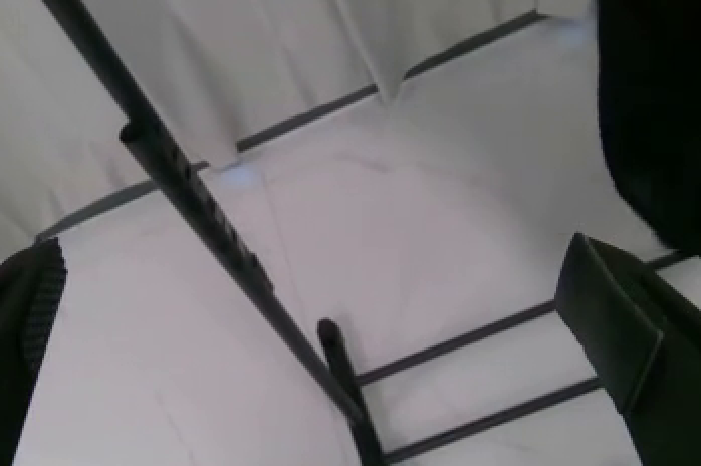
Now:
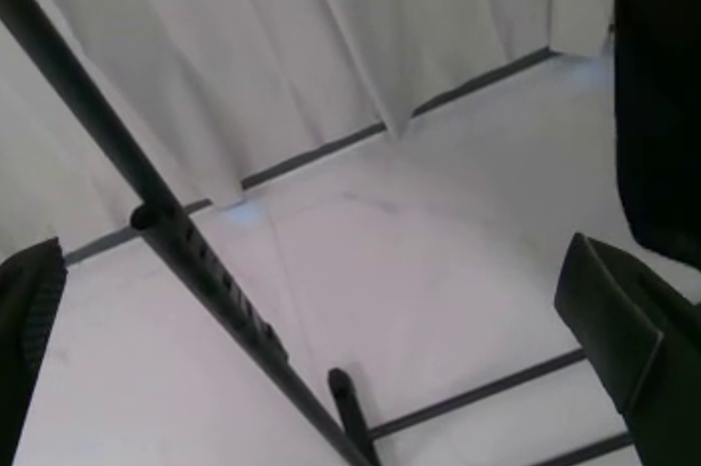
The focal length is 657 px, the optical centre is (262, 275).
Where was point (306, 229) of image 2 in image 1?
[299, 190]
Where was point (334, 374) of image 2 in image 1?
[324, 325]
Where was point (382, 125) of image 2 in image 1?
[374, 87]
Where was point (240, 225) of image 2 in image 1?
[235, 186]
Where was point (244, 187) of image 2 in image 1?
[239, 149]
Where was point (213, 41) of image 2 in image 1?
[208, 3]
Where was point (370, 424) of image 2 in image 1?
[357, 372]
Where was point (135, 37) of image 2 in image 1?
out of view
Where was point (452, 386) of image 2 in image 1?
[437, 335]
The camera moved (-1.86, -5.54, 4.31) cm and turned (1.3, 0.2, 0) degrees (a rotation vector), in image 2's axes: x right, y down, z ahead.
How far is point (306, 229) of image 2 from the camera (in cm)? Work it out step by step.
Match in image 1: (299, 190)
Lens distortion: small
With the camera's turn undone = (299, 190) rotated by (-1.3, -0.2, 0) degrees = (297, 205)
Parallax in y = 205 − 229 = -24 px
Pixels from centre = 205 − 275 = -70 px
Depth = (focal length × move down − pixels from centre × move ahead) ÷ parallax = (657 × (-5.54) − (-70) × 4.31) ÷ (-24) = (-3639.78 − (-301.7)) ÷ (-24) = -3338.08 ÷ (-24) = 139.1 cm
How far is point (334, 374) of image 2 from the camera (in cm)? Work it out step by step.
Match in image 1: (324, 325)
Lens distortion: small
With the camera's turn undone = (324, 325) rotated by (-1.3, -0.2, 0) degrees = (322, 340)
Parallax in y = 340 − 374 = -34 px
Pixels from centre = 340 − 275 = 65 px
Depth = (focal length × move down − pixels from centre × move ahead) ÷ parallax = (657 × (-5.54) − 65 × 4.31) ÷ (-34) = (-3639.78 − 280.15) ÷ (-34) = -3919.93 ÷ (-34) = 115.3 cm
